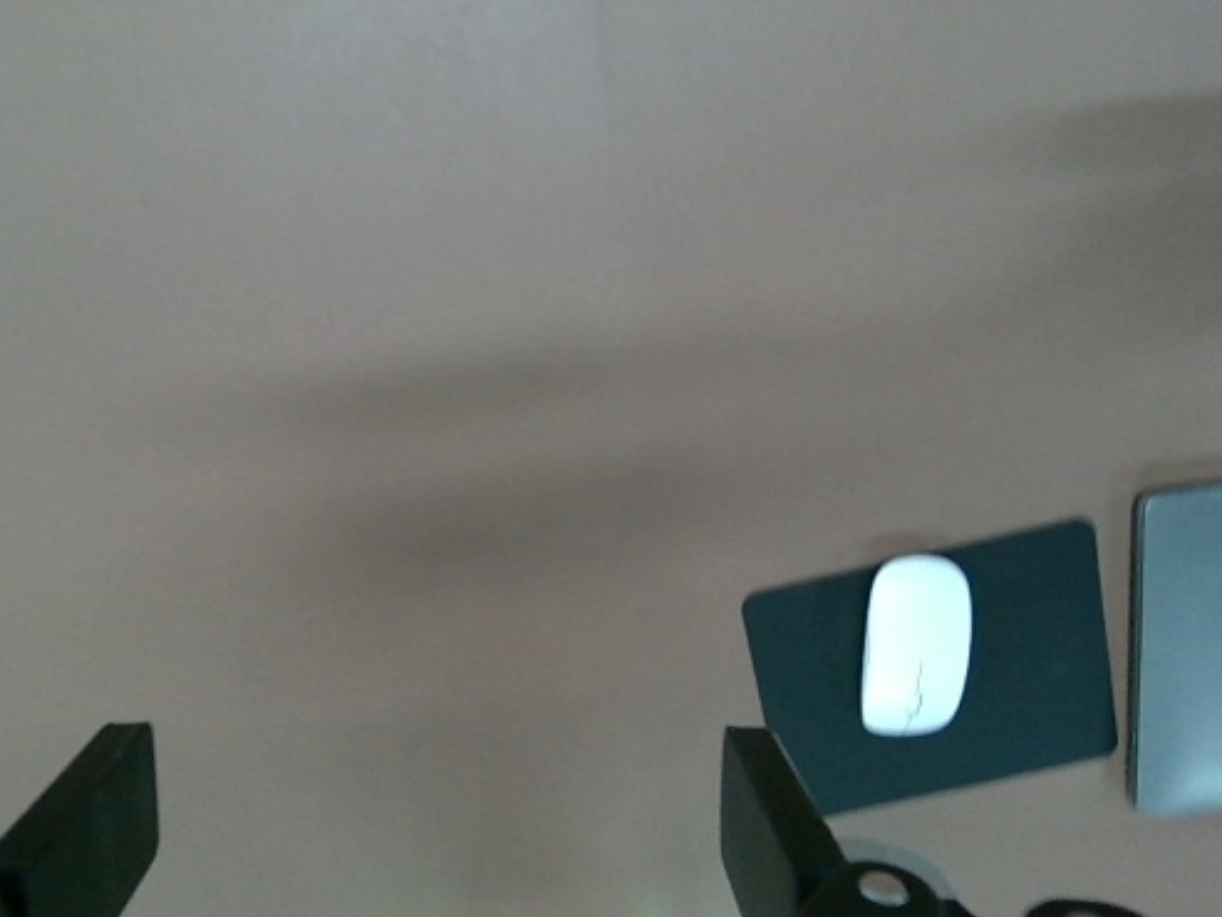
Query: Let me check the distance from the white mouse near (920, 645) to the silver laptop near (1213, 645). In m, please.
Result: Approximately 0.177 m.
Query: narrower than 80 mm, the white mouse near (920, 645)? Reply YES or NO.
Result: YES
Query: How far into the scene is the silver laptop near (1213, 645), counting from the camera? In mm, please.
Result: The depth is 557 mm.
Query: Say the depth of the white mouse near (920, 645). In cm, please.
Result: It's roughly 54.7 cm from the lens.
